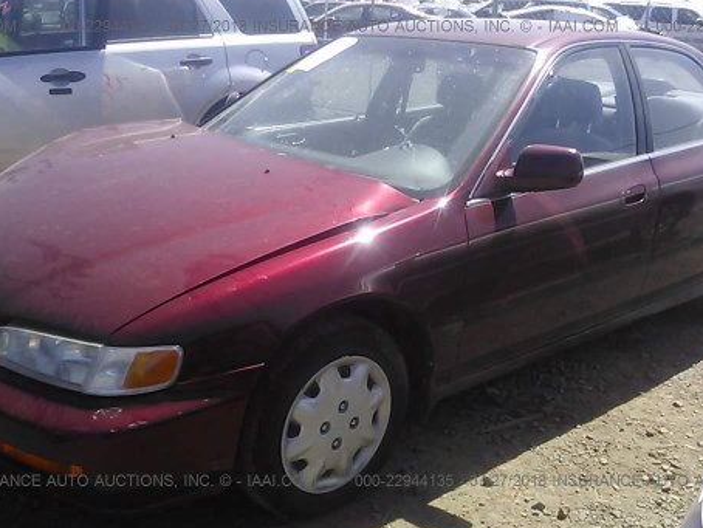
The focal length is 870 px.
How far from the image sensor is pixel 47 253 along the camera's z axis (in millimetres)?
2784

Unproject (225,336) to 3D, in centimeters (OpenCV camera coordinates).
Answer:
(-37, 21, 255)

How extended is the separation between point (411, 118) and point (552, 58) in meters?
0.65

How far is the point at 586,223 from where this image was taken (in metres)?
3.65

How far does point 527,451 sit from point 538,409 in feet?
1.23

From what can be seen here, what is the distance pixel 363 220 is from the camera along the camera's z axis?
9.79 ft

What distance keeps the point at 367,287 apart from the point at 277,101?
158cm

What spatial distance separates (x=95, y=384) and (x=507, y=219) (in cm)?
167

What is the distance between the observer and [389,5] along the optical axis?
1774 centimetres

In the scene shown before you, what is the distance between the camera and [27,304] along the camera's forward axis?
2.60 meters

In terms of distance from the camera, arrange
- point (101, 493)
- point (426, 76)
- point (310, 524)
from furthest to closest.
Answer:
point (426, 76)
point (310, 524)
point (101, 493)

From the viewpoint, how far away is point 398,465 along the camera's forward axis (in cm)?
337

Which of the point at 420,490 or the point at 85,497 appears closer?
the point at 85,497

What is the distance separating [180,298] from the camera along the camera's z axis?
8.34ft

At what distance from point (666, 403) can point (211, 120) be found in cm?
254

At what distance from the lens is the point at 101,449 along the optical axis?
94.6 inches

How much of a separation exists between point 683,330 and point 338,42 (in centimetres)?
249

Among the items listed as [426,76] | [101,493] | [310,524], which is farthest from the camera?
[426,76]

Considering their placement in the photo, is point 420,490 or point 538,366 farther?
point 538,366

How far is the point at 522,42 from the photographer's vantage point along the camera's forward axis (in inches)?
150

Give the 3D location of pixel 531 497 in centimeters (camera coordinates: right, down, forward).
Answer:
(68, 88, 324)

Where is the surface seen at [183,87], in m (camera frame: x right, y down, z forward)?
(-1.18, -1.24, 6.17)

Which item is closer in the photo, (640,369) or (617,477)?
(617,477)
